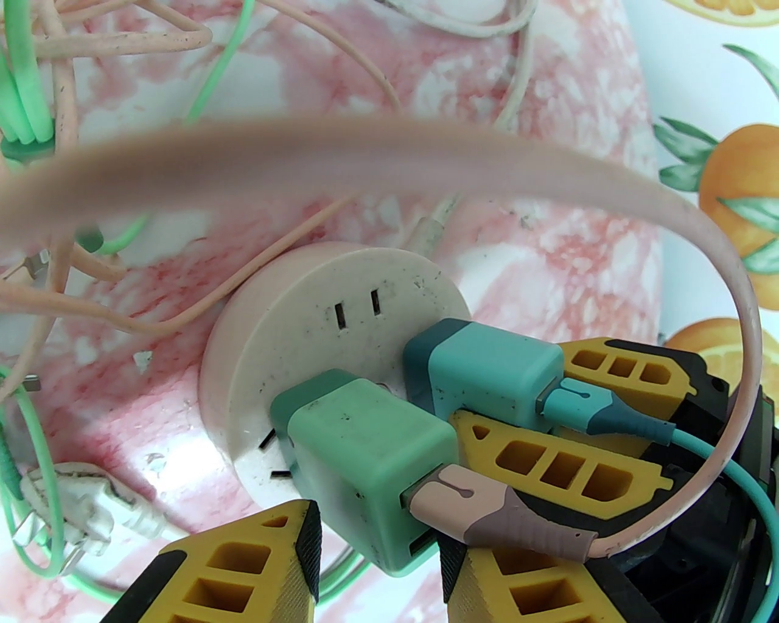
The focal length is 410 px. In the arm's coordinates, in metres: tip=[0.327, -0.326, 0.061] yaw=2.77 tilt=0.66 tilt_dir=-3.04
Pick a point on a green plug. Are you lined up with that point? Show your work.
Green plug: at (364, 462)
Where the gripper would land if lowered vertically: (356, 503)
Offset right in the image ≈ -0.004 m
Offset up in the image ≈ 0.019 m
Image right, in the arm's axes = (cos(yaw), sin(yaw)) = (cos(2.77), sin(2.77)) = (-0.932, 0.363)
Image up, in the arm's axes = (-sin(yaw), cos(yaw)) = (-0.363, -0.932)
Move = offset right × image right + offset up × image up = -0.004 × (-0.932, 0.363) + 0.019 × (-0.363, -0.932) = (-0.003, -0.019) m
New position = tip + move = (0.327, -0.326) + (-0.003, -0.019) = (0.324, -0.345) m
Distance to move = √((-0.003)² + (-0.019)²) = 0.019 m
Lined up (within 0.02 m)? 0.019 < 0.02, so yes
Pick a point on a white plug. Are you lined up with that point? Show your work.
White plug: at (86, 511)
Where the gripper would land if lowered vertically: (356, 503)
Offset right in the image ≈ -0.068 m
Offset up in the image ≈ -0.008 m
Image right, in the arm's axes = (cos(yaw), sin(yaw)) = (cos(2.77), sin(2.77)) = (-0.932, 0.363)
Image up, in the arm's axes = (-sin(yaw), cos(yaw)) = (-0.363, -0.932)
Move = offset right × image right + offset up × image up = -0.068 × (-0.932, 0.363) + (-0.008) × (-0.363, -0.932) = (0.066, -0.017) m
New position = tip + move = (0.327, -0.326) + (0.066, -0.017) = (0.393, -0.343) m
Distance to move = √(0.066² + (-0.017)²) = 0.068 m
Lined up (within 0.02 m)? 0.068 ≥ 0.02, so no
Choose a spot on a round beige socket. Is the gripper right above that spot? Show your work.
Round beige socket: at (328, 341)
Where the gripper would land if lowered vertically: (356, 503)
Offset right in the image ≈ 0.012 m (as if seen from straight overhead; perspective puts the point's pixel left of the landing spot)
Offset up in the image ≈ 0.033 m
Image right, in the arm's axes = (cos(yaw), sin(yaw)) = (cos(2.77), sin(2.77)) = (-0.932, 0.363)
Image up, in the arm's axes = (-sin(yaw), cos(yaw)) = (-0.363, -0.932)
Move = offset right × image right + offset up × image up = 0.012 × (-0.932, 0.363) + 0.033 × (-0.363, -0.932) = (-0.023, -0.026) m
New position = tip + move = (0.327, -0.326) + (-0.023, -0.026) = (0.304, -0.352) m
Distance to move = √((-0.023)² + (-0.026)²) = 0.035 m
Lined up (within 0.02 m)? 0.035 ≥ 0.02, so no
